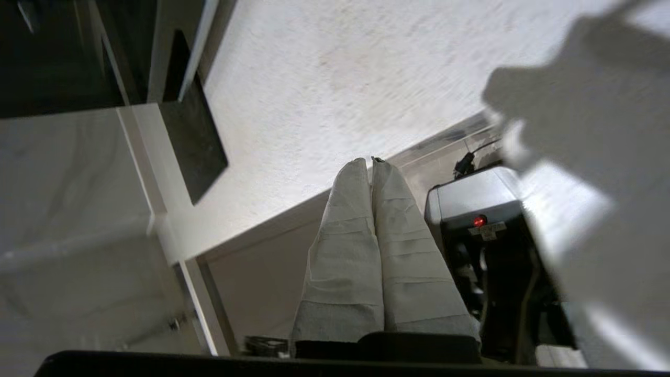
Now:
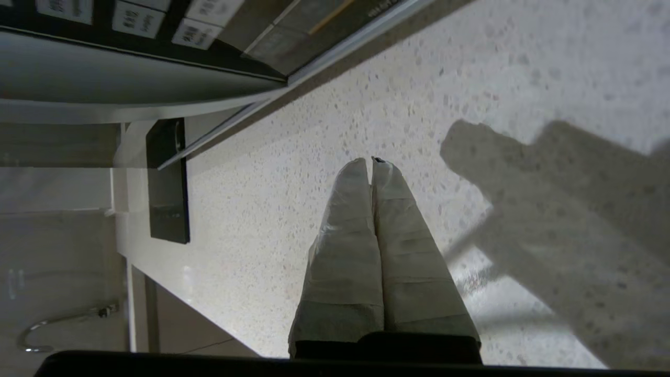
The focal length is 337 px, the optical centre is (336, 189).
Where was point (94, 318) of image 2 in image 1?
[168, 332]
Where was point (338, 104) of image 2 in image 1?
out of view
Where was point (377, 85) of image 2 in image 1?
out of view
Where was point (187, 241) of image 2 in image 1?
[224, 166]
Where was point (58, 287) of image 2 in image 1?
[127, 312]
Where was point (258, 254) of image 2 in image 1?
[289, 83]
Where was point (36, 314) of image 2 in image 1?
[116, 341]
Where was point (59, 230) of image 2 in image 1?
[111, 259]
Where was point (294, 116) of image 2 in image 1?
out of view
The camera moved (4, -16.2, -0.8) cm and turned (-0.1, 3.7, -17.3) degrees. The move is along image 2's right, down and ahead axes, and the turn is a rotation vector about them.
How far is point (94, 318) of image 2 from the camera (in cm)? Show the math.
Match in image 1: (168, 332)
Lens distortion: small
Corrected for the turn = (168, 332) rotated by (0.1, -3.7, 17.3) degrees = (103, 275)
Shift in y = 275 − 318 = -43 px
Pixels from centre = 275 − 189 = 86 px
Depth = (focal length × move down − pixels from centre × move ahead) ÷ shift = (337 × (-16.2) − 86 × (-0.8)) ÷ (-43) = (-5459.4 − (-68.8)) ÷ (-43) = -5390.6 ÷ (-43) = 125.4 cm
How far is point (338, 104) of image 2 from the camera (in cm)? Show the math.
Match in image 1: out of view, so can't triangulate
Depth by eye ≈ 20.0 cm
